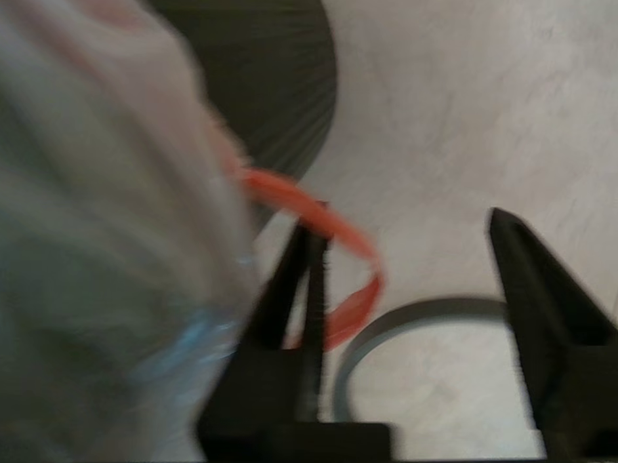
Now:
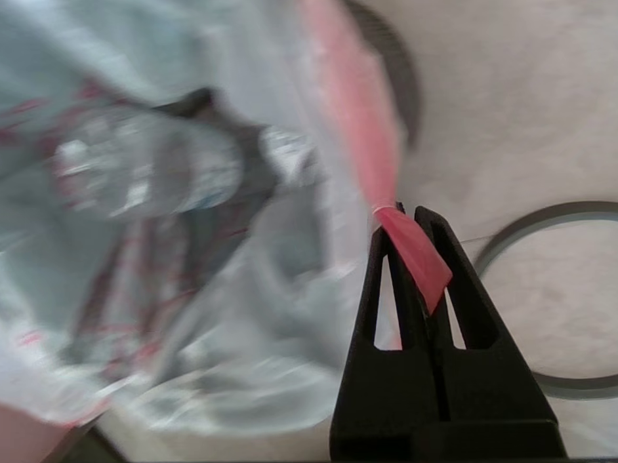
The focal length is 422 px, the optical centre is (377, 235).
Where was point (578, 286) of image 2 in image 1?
[478, 391]
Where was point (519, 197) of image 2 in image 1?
[435, 273]
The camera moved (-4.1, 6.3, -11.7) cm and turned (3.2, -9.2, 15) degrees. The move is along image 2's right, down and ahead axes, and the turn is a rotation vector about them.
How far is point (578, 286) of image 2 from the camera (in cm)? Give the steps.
Match in image 1: (478, 391)
Lens distortion: small
With the camera's turn undone = (478, 391) rotated by (-3.2, 9.2, -15) degrees = (600, 385)
Shift in y = 385 - 286 = 99 px
Pixels from centre = 385 - 235 = 150 px
Depth = (focal length · move down - pixels from centre · move ahead) / shift = (422 · 6.3 - 150 · (-11.7)) / 99 = (2658.6 - (-1755)) / 99 = 4413.6 / 99 = 44.6 cm
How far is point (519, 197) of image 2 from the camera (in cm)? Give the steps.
Match in image 1: (435, 273)
Lens distortion: small
With the camera's turn undone = (435, 273) rotated by (-3.2, 9.2, -15) degrees = (518, 272)
Shift in y = 272 - 197 = 75 px
Pixels from centre = 272 - 235 = 37 px
Depth = (focal length · move down - pixels from centre · move ahead) / shift = (422 · 6.3 - 37 · (-11.7)) / 75 = (2658.6 - (-432.9)) / 75 = 3091.5 / 75 = 41.2 cm
